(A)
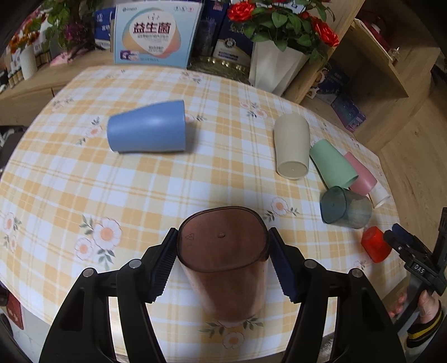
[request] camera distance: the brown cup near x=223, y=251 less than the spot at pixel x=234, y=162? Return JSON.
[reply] {"value": true}
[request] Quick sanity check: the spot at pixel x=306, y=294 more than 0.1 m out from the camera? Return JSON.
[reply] {"value": false}
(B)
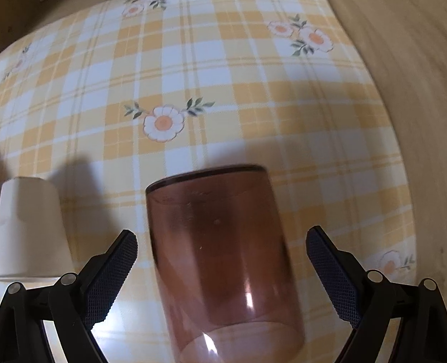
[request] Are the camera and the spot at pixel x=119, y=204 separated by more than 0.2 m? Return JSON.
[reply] {"value": false}
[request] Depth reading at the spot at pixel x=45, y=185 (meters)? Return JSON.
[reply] {"value_m": 0.113}
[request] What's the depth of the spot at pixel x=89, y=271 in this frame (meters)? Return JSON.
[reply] {"value_m": 0.072}
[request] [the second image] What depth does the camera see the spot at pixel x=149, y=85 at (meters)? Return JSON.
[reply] {"value_m": 0.161}
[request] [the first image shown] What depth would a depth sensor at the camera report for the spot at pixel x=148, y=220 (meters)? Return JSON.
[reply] {"value_m": 0.187}
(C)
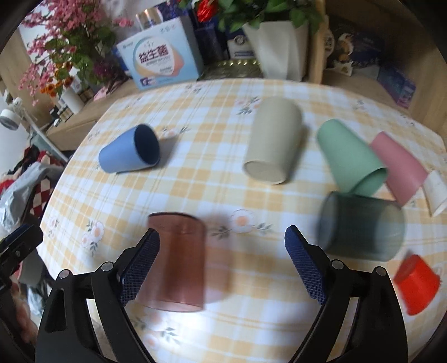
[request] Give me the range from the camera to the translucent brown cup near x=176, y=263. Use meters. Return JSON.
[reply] {"value_m": 0.136}
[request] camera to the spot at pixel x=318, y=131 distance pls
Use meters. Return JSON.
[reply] {"value_m": 0.210}
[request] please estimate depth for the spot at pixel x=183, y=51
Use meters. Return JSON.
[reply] {"value_m": 0.410}
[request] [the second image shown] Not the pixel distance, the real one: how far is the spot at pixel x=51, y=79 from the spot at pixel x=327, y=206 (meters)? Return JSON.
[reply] {"value_m": 0.286}
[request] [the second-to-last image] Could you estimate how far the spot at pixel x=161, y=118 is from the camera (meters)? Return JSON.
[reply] {"value_m": 0.155}
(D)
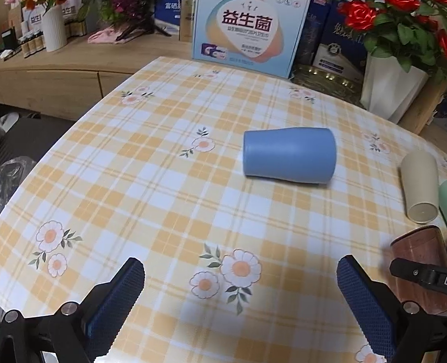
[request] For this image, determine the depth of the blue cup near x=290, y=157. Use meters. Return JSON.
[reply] {"value_m": 0.259}
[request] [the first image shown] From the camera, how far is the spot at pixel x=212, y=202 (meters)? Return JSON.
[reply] {"value_m": 0.224}
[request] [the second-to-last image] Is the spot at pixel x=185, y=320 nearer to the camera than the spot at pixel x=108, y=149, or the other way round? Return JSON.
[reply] {"value": "spot at pixel x=185, y=320"}
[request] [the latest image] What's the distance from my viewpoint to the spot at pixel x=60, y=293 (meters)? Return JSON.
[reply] {"value_m": 0.176}
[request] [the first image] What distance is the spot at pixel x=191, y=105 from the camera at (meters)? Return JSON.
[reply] {"value_m": 0.312}
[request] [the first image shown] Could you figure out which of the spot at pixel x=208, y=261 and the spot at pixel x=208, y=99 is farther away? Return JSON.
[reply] {"value": "spot at pixel x=208, y=99"}
